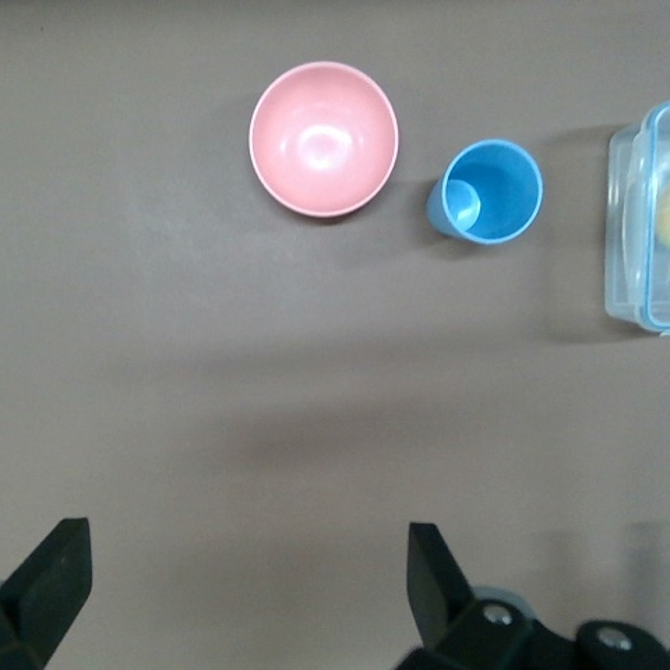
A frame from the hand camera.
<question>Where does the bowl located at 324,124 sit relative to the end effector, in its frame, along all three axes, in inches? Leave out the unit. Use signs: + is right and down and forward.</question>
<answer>[1.9, -8.8, 15.2]</answer>
